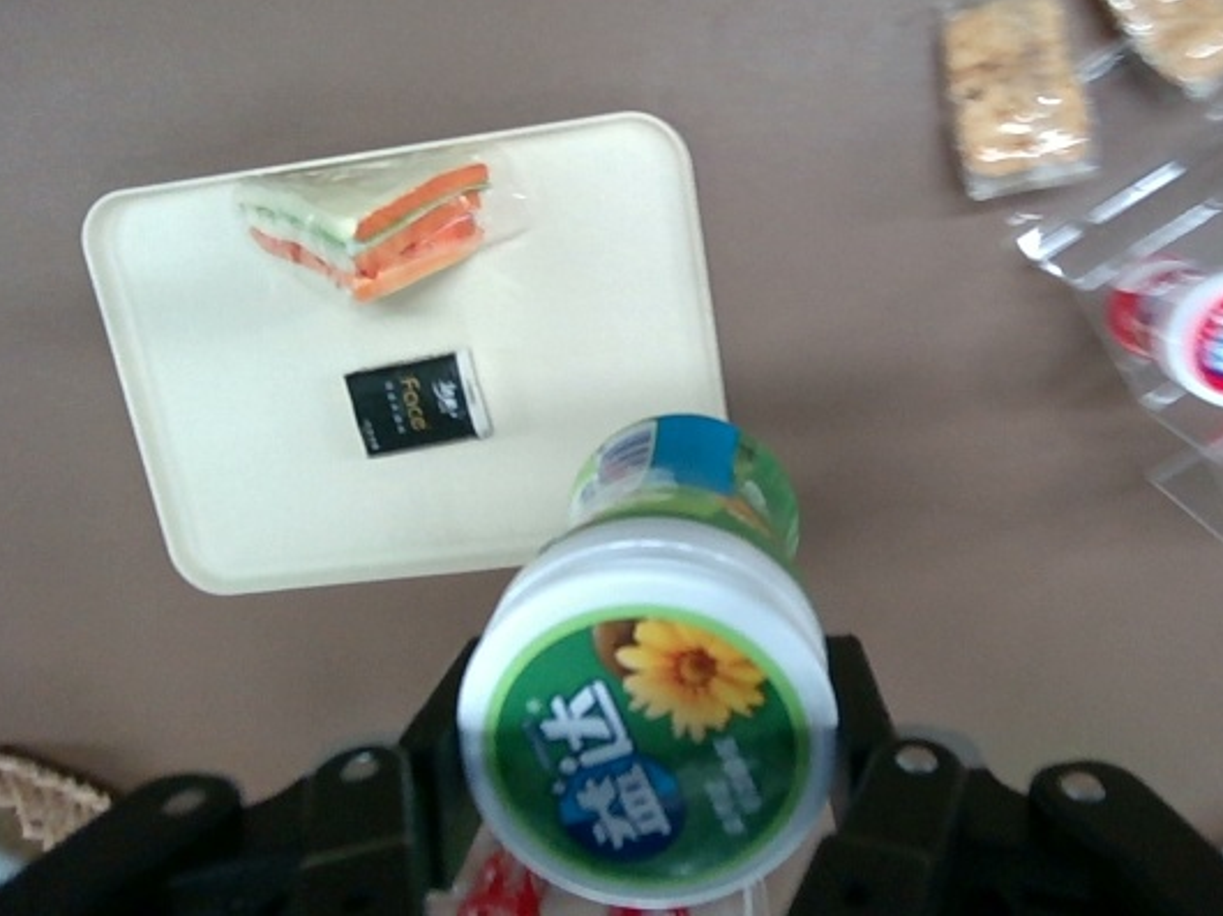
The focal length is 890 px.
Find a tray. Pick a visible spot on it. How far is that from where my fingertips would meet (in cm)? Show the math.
Where the fingertips would meet: pixel (669, 669), depth ≈ 15.5 cm
Tray: pixel (624, 342), depth ≈ 54.1 cm
Forward = object depth - fingertip depth = 54.1 - 15.5 = 38.6 cm
Right of the fingertips ≈ -5.2 cm
Down from the fingertips ≈ -6.6 cm
Straight-line distance = √(forward² + right² + down²) = √(38.6² + (-5.2)² + (-6.6)²) = 39.5 cm
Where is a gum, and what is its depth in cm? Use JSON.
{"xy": [651, 721], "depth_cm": 12.2}
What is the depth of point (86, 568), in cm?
60.2
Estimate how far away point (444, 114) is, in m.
0.522
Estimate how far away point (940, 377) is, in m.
0.536
